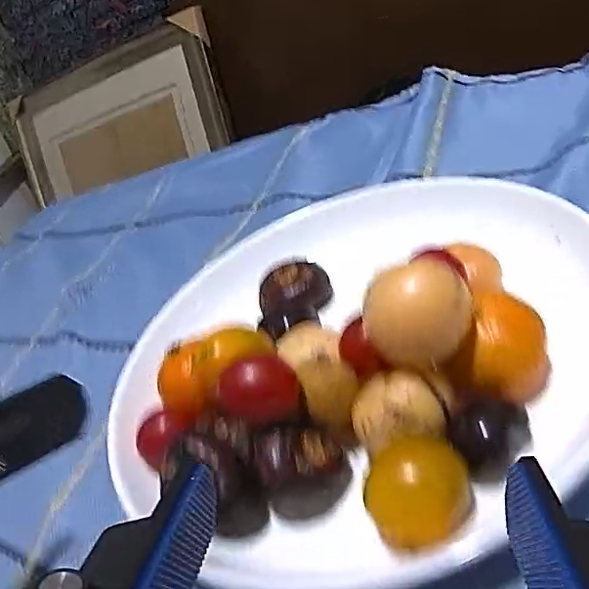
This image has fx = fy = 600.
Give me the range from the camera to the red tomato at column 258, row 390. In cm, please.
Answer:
~22.1 cm.
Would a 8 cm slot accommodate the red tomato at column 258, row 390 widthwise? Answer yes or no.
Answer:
Yes.
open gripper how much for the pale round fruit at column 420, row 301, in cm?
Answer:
~4.1 cm.
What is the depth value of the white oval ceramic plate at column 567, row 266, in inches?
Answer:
~11.4 in.
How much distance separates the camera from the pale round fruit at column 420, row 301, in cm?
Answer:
~21.6 cm.
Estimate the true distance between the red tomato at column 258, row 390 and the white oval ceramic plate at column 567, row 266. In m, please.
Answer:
~0.166 m.
